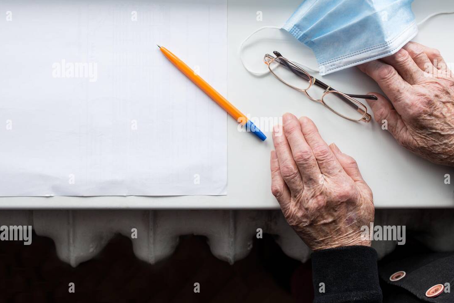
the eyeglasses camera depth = 45.1 cm
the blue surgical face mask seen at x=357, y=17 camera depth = 43.4 cm
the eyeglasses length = 12.7 cm
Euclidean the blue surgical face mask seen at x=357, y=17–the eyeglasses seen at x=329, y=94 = 8.1 cm
